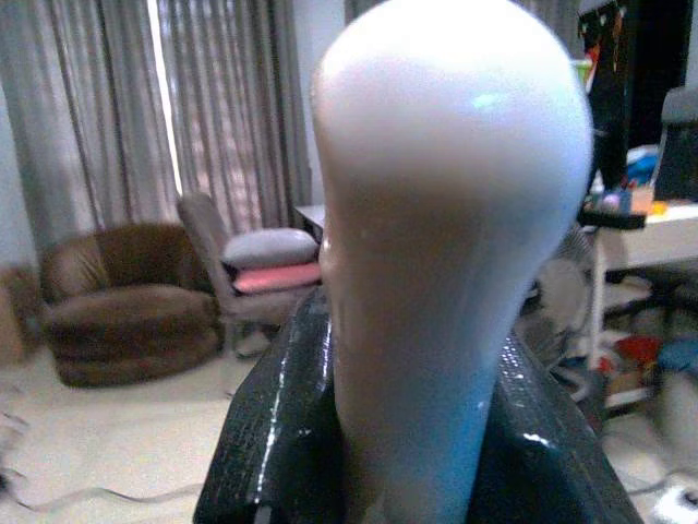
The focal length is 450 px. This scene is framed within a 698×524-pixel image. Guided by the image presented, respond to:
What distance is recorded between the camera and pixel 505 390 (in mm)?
61

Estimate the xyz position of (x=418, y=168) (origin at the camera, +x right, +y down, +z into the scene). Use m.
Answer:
(0.007, -0.010, 0.048)

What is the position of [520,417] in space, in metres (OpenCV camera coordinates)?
(0.022, 0.020, 0.058)

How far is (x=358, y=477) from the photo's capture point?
0.199 ft

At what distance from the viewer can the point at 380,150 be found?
0.162ft

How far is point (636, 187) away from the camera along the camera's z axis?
1218 millimetres

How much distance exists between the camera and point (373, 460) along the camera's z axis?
0.191 ft

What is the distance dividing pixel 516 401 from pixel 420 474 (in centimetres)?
1.6

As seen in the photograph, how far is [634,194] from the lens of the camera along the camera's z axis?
47.14 inches

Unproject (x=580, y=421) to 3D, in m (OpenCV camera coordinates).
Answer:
(0.033, 0.023, 0.064)

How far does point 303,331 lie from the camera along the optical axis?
7.1cm

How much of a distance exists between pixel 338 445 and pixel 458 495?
0.058 feet

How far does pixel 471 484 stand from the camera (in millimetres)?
60

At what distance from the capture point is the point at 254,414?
0.059 meters
